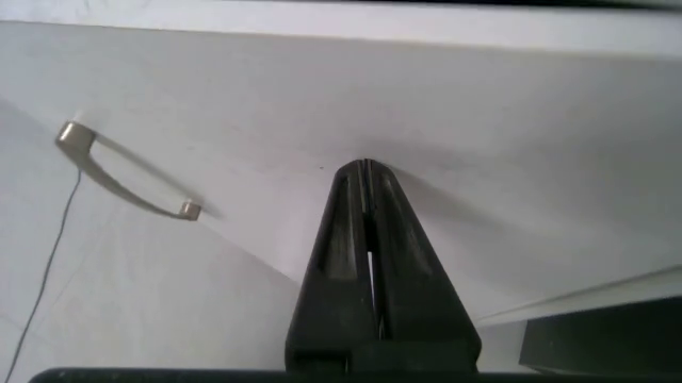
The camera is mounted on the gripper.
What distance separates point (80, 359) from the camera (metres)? 0.945 m
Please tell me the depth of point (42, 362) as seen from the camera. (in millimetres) 957 mm
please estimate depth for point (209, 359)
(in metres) 0.887 m
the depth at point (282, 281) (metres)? 0.926 m
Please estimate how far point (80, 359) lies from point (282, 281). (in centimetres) 60.1 cm
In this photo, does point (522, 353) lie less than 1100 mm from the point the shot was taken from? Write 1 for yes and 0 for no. 1
